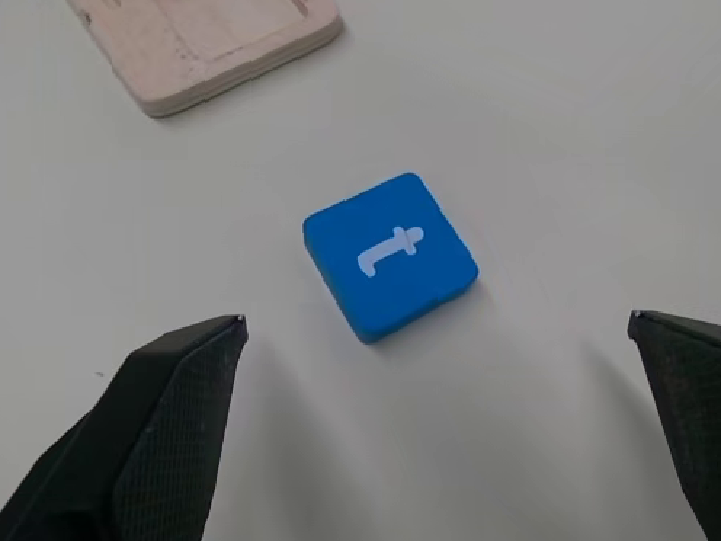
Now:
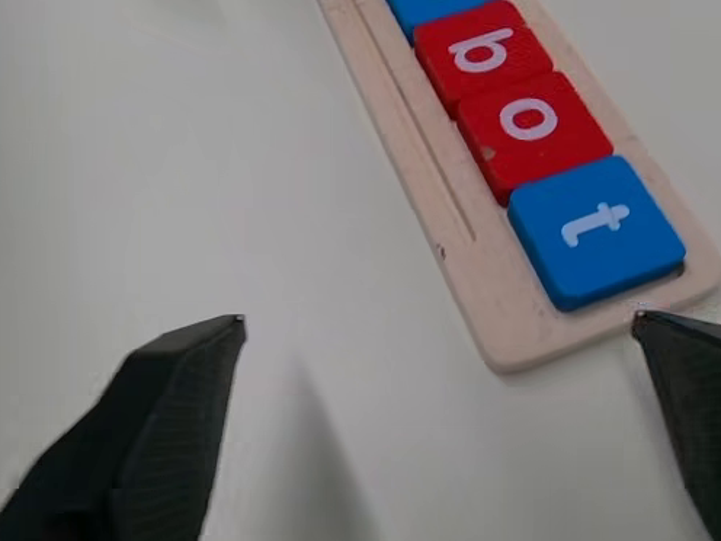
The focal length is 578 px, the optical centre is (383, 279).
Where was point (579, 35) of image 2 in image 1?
out of view
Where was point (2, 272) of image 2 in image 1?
out of view
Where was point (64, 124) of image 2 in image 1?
out of view
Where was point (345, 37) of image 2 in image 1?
out of view
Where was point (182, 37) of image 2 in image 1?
out of view
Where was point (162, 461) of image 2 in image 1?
on the gripper
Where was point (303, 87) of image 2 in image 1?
out of view
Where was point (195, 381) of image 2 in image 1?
on the gripper
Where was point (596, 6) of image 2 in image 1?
out of view
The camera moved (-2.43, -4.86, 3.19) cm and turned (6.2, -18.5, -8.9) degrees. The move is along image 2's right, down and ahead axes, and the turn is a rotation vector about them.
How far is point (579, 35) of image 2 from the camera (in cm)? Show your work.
In image 1: out of view, so can't triangulate
Estimated depth: about 17.2 cm
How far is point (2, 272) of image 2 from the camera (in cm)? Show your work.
In image 1: out of view, so can't triangulate
Estimated depth: about 15.4 cm
